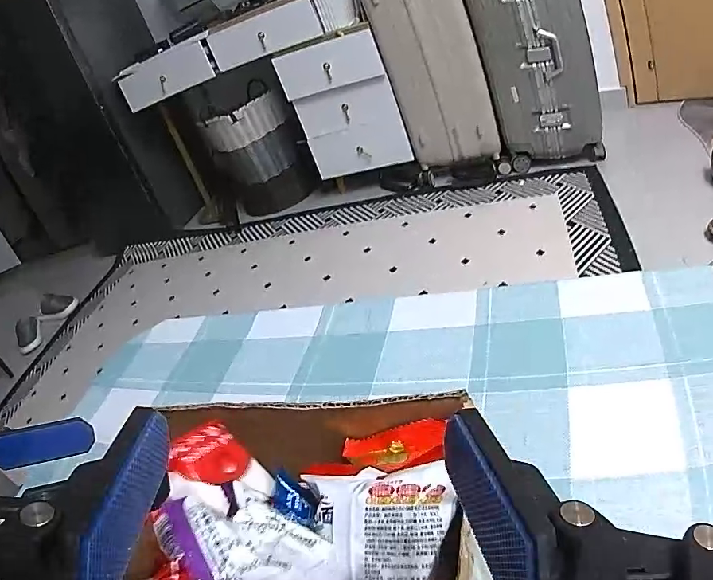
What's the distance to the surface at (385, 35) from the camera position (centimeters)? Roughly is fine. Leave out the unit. 152
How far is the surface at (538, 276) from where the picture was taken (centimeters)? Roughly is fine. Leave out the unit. 127
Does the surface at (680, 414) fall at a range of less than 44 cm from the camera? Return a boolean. true
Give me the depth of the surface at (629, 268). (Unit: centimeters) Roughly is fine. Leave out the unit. 117
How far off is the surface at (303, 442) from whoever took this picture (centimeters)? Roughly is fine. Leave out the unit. 27
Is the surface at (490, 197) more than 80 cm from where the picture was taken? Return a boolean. true
